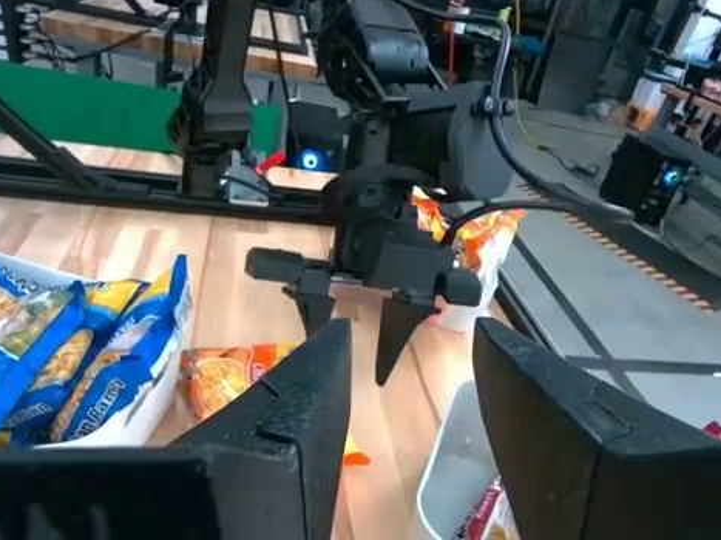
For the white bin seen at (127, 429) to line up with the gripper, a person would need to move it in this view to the right.
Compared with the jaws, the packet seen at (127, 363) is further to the left in the image.
